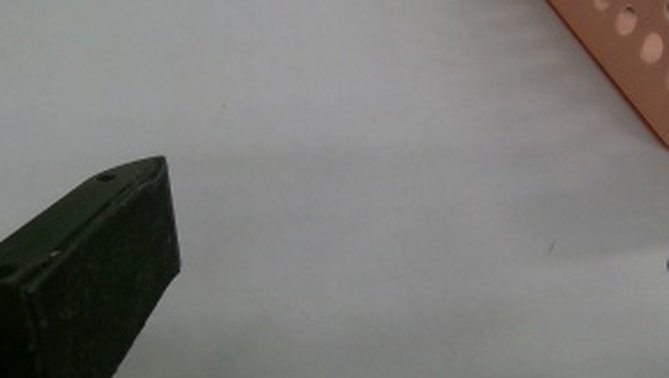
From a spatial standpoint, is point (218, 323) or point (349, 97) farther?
point (349, 97)

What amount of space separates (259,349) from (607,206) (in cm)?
11.7

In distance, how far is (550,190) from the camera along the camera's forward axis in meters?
0.160

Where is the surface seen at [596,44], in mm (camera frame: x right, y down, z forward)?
(109, -60, 198)

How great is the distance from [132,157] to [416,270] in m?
0.095

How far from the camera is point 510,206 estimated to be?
0.156 meters

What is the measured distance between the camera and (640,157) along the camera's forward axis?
0.170 meters

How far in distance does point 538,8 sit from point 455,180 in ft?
0.393

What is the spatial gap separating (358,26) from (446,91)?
0.167 feet

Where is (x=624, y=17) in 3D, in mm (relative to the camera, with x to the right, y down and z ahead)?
(112, -67, 183)

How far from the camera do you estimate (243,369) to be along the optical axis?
12.4 cm

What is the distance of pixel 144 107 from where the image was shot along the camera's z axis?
0.175 meters

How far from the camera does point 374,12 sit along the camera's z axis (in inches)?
8.53

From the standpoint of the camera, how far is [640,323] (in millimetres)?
133

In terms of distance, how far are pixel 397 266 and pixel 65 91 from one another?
130mm

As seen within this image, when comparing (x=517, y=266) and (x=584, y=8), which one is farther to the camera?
(x=584, y=8)

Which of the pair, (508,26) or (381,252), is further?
(508,26)

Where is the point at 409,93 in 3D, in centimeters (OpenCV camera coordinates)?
(2.8, -3.6, 18.5)

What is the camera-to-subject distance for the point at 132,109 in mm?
175

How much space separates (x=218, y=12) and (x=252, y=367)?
149mm

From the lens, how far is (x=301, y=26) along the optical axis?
0.681 feet
